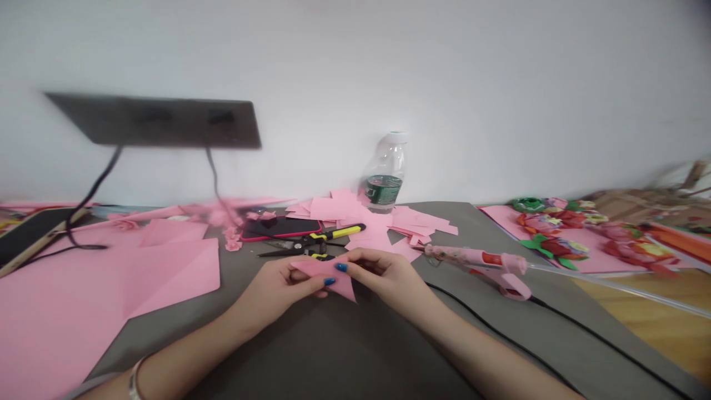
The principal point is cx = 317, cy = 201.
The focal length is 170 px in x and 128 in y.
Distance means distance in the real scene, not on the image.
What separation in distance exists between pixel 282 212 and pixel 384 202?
0.228 metres

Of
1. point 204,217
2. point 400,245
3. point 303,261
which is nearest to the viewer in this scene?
point 303,261

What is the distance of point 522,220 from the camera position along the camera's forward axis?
0.376 m

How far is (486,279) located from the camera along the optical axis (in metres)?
0.256

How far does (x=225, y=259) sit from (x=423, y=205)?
45.0 cm

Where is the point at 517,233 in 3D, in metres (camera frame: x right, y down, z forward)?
(0.418, 0.090, 0.363)

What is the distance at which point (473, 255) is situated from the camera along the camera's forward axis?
0.225m

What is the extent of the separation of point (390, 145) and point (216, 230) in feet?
1.185

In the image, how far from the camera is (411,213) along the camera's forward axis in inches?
15.34

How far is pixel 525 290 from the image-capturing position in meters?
0.225

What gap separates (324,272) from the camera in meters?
0.213

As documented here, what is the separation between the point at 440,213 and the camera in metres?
0.398

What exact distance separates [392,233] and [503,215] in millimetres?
304

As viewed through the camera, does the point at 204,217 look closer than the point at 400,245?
No

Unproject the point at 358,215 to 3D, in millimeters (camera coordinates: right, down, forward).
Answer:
(83, 40, 353)

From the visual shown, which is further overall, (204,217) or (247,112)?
(204,217)

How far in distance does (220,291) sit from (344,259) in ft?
0.597

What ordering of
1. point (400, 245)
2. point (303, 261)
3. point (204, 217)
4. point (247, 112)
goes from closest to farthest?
point (303, 261), point (247, 112), point (400, 245), point (204, 217)

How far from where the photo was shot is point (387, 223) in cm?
34.3

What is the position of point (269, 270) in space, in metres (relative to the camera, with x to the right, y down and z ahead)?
(-0.056, 0.109, 0.203)

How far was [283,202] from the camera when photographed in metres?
0.404

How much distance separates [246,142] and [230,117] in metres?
0.047
